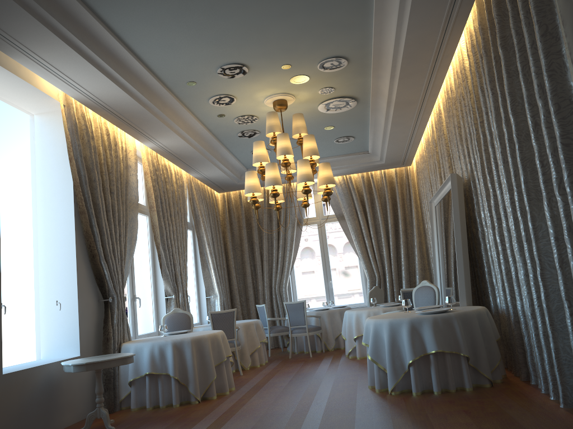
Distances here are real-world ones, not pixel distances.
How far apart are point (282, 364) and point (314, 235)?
1051 centimetres

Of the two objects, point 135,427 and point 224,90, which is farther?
point 224,90

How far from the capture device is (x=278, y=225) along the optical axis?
42.0 ft

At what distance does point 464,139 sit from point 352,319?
3802 millimetres

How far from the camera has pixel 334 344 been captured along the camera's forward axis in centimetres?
1036

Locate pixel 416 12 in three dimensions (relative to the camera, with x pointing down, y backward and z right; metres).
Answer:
(-2.17, -5.32, 1.39)

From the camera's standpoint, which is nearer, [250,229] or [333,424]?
[333,424]

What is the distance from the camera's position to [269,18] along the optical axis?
5.60 meters

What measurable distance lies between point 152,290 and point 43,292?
2.76m

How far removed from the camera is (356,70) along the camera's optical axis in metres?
7.19

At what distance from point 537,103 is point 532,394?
2.83 m

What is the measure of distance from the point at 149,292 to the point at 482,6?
7.05m

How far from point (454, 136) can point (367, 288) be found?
17.7 ft

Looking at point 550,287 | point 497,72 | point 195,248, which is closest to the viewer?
point 550,287

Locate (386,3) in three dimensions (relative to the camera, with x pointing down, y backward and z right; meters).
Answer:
(-2.33, -5.46, 1.11)

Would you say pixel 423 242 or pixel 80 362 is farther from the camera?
pixel 423 242

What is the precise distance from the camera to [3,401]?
4860 millimetres

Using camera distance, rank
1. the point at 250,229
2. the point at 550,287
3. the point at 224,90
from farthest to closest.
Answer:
the point at 250,229, the point at 224,90, the point at 550,287

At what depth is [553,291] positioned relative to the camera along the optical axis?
4.42m

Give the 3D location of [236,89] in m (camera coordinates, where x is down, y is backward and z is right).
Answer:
(-1.86, -7.38, -0.74)

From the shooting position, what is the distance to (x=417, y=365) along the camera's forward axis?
551 centimetres

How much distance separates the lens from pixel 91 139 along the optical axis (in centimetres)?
702

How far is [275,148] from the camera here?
757 centimetres
